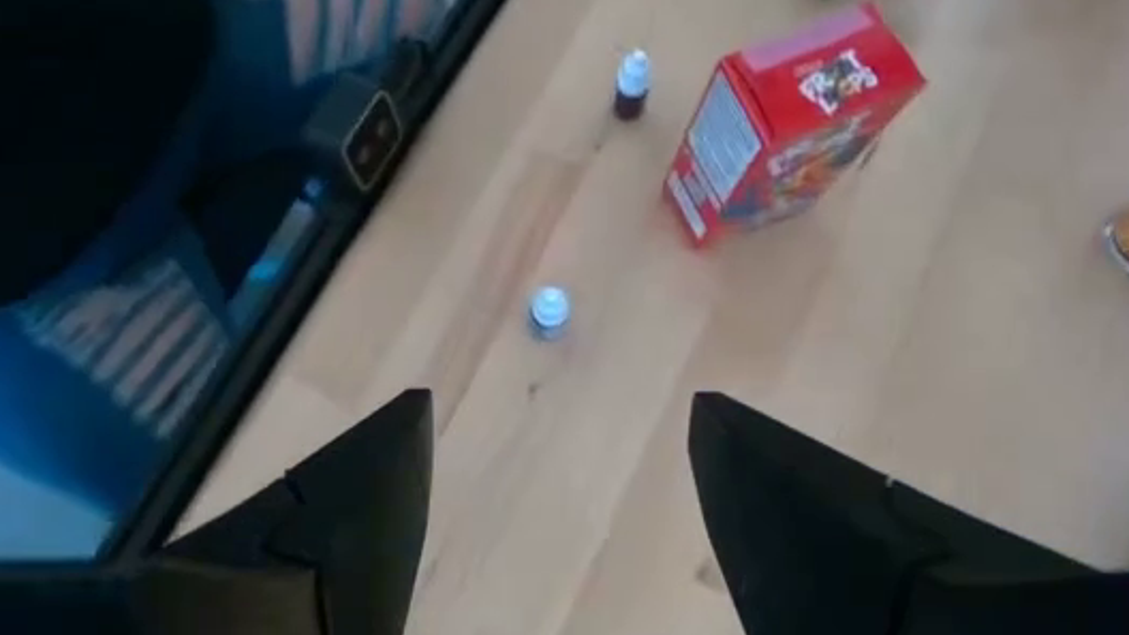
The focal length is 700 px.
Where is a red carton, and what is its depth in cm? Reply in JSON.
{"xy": [809, 93], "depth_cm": 26.7}
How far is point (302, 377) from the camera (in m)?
0.37
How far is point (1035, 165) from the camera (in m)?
0.39
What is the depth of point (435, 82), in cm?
41.2
